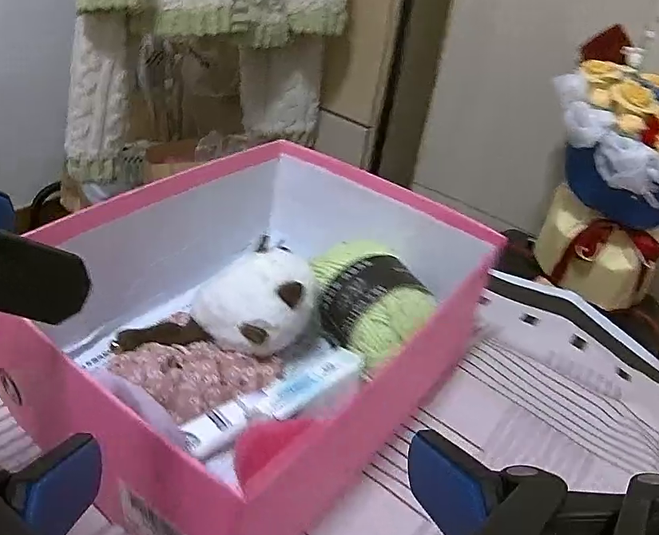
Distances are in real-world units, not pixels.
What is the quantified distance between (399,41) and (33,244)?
0.82m

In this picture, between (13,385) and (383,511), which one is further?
(383,511)

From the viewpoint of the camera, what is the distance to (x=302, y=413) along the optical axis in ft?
1.10

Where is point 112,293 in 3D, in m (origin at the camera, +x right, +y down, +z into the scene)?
(-0.148, 0.017, 0.388)

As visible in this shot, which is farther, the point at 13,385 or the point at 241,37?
the point at 241,37

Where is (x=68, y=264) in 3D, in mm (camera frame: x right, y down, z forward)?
(-64, -1, 136)

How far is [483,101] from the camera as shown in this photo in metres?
1.03

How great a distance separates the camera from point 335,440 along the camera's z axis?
25.5cm

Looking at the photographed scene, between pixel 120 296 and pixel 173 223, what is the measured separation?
0.213ft

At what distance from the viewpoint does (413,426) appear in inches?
15.53

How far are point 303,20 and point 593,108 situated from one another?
2.089 ft

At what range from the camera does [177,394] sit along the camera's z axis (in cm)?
33.9

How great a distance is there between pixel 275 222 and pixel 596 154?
44.5 cm

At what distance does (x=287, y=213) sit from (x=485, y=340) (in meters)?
0.20

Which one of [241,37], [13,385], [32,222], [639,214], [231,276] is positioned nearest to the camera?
[13,385]

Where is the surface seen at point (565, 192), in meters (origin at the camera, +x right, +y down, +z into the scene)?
(0.360, -0.116, 0.851)

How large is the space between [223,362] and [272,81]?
1012mm

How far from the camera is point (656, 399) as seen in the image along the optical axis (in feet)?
1.56

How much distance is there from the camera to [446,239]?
43.2 cm

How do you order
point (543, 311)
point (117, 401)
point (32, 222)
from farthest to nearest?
point (32, 222), point (543, 311), point (117, 401)

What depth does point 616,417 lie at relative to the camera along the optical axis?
441mm

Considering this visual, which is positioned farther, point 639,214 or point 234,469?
point 639,214

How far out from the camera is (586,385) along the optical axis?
47.3 cm
